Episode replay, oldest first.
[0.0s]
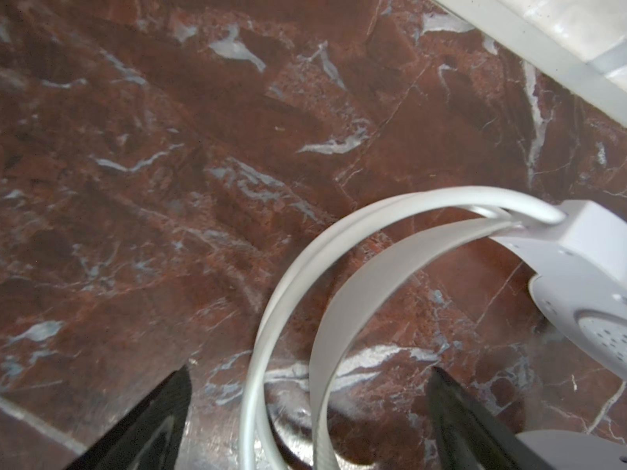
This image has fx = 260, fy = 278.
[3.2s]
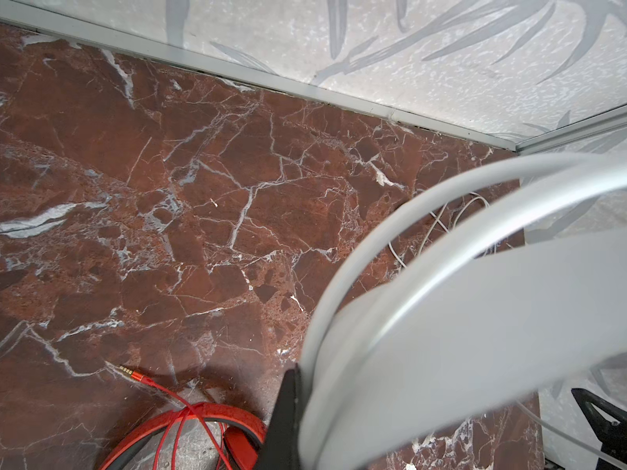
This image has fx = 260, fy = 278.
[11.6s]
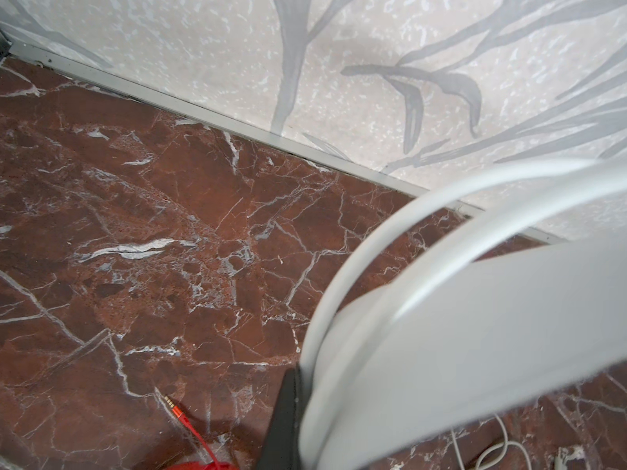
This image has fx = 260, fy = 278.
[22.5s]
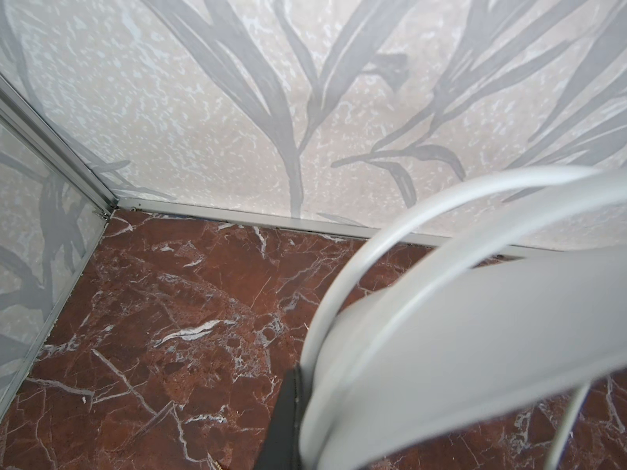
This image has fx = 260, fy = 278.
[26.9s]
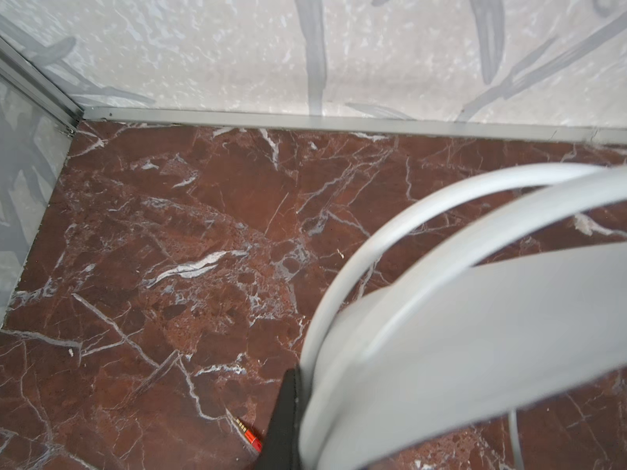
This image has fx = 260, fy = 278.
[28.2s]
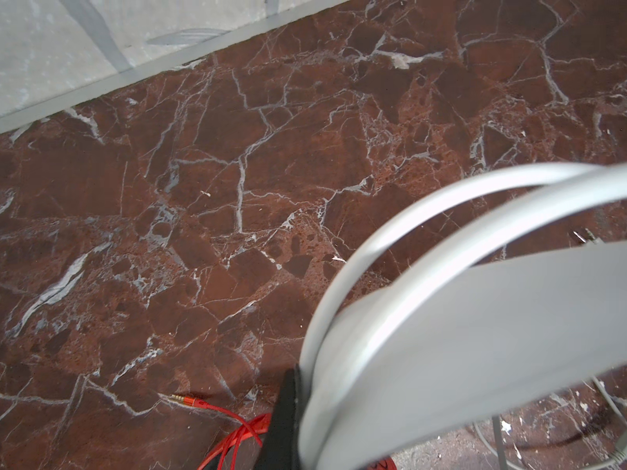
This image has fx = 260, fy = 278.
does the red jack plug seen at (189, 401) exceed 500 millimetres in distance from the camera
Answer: No.
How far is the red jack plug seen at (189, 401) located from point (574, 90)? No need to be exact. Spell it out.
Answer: Five hundred forty-eight millimetres.
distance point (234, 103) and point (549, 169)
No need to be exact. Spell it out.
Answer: Three hundred sixteen millimetres.
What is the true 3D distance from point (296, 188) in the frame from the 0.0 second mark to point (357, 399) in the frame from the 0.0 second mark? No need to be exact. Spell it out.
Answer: One hundred fourteen millimetres.
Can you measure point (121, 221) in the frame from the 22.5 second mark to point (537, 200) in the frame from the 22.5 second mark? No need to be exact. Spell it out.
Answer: Five hundred ninety-nine millimetres.
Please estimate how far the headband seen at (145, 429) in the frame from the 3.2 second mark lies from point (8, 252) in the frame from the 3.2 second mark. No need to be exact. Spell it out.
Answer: Two hundred six millimetres.
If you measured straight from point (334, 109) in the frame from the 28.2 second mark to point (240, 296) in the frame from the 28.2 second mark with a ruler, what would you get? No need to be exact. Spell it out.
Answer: Two hundred twenty-eight millimetres.
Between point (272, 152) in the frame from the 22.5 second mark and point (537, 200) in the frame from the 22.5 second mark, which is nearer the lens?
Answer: Point (537, 200) in the frame from the 22.5 second mark.
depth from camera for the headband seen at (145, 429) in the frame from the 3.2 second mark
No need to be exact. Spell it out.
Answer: Two hundred fifty-three millimetres.
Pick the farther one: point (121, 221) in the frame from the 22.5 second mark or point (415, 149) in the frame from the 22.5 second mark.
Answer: Point (121, 221) in the frame from the 22.5 second mark.
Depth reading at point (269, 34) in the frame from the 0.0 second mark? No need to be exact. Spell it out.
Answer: One hundred twenty millimetres.
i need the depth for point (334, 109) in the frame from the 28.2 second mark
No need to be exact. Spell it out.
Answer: Three hundred fifteen millimetres.
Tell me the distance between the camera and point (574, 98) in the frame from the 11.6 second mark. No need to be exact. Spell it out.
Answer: Three hundred fifteen millimetres.
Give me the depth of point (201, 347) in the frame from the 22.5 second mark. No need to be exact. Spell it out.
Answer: Three hundred ninety-five millimetres.
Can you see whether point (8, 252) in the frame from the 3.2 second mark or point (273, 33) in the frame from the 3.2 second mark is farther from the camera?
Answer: Point (273, 33) in the frame from the 3.2 second mark.
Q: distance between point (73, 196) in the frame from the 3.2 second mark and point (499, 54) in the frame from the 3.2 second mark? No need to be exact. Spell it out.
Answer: Five hundred eighty-two millimetres.
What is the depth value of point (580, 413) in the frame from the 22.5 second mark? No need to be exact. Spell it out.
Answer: Three hundred seventy-nine millimetres.
